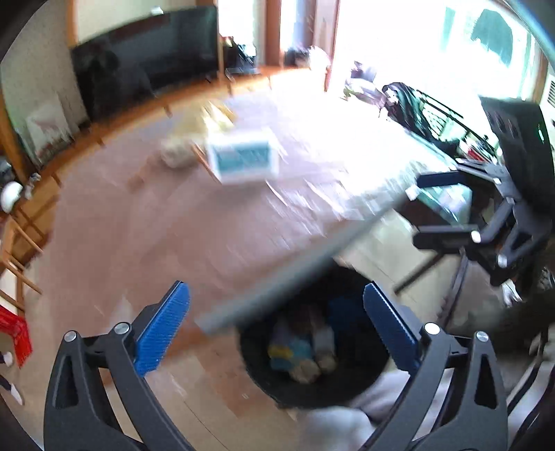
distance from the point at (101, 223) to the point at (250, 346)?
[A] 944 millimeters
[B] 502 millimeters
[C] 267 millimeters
[C] 267 millimeters
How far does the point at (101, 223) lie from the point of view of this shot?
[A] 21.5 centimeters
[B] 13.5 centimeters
[A] 21.5 centimeters
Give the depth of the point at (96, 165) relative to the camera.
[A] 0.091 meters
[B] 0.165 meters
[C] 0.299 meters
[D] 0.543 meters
[C] 0.299 meters
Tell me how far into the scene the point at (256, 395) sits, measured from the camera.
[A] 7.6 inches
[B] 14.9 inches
[B] 14.9 inches
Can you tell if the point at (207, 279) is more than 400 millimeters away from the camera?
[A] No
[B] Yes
[A] No
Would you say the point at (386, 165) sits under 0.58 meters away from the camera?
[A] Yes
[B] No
[A] Yes
